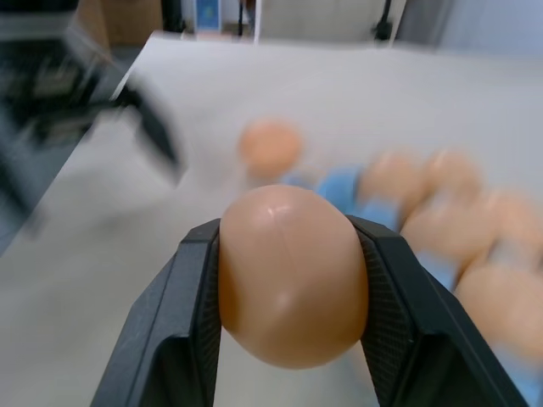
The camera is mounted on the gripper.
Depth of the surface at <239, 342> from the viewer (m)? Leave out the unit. 0.078
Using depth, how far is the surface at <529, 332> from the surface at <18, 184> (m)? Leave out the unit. 0.227
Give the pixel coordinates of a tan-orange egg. <288, 275>
